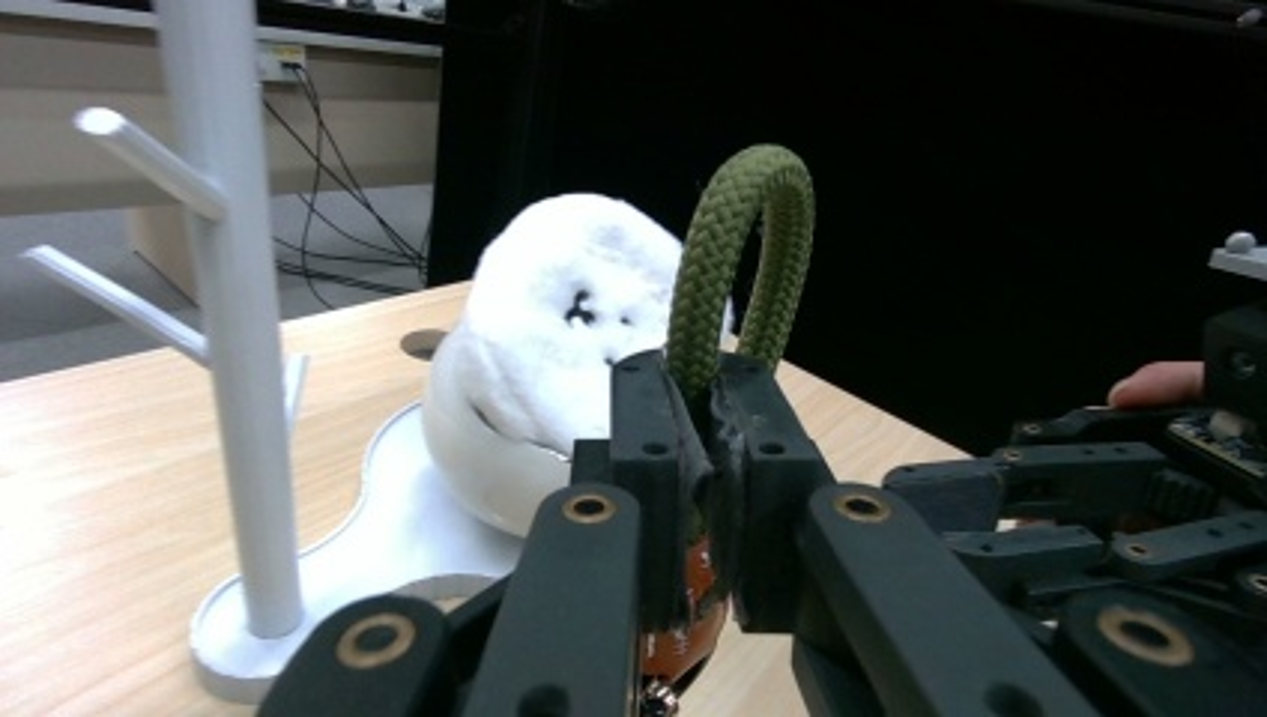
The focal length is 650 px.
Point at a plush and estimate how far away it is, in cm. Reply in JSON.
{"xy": [569, 303], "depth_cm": 29.8}
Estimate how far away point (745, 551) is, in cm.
8.2
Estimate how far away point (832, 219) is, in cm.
105.3
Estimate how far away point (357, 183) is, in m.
1.68
